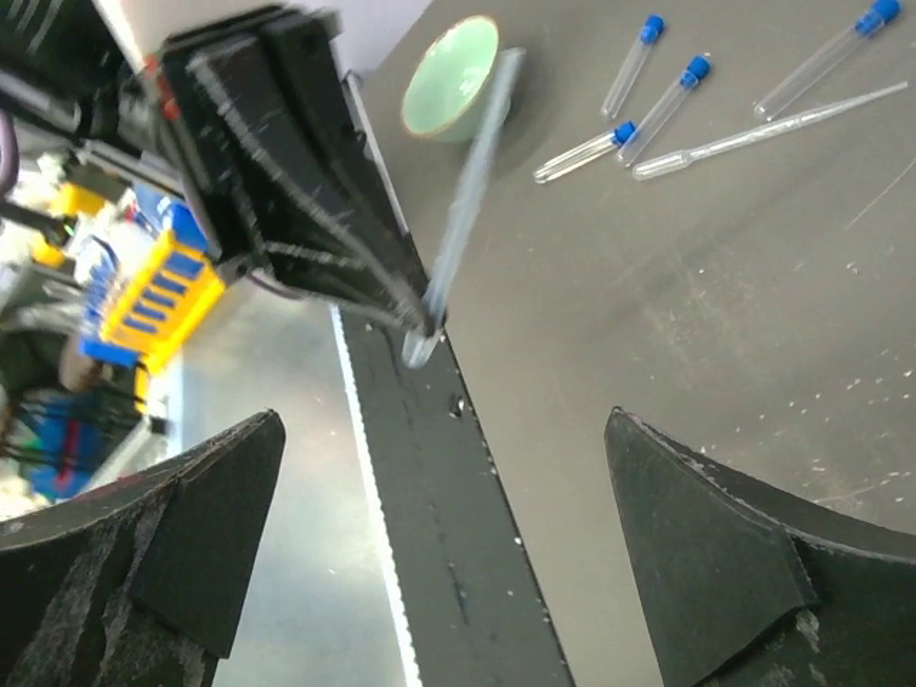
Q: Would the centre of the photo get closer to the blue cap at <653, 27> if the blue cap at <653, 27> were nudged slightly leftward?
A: yes
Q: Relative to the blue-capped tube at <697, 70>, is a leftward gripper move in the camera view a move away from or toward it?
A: away from
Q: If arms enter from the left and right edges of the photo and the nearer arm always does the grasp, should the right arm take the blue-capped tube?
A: yes
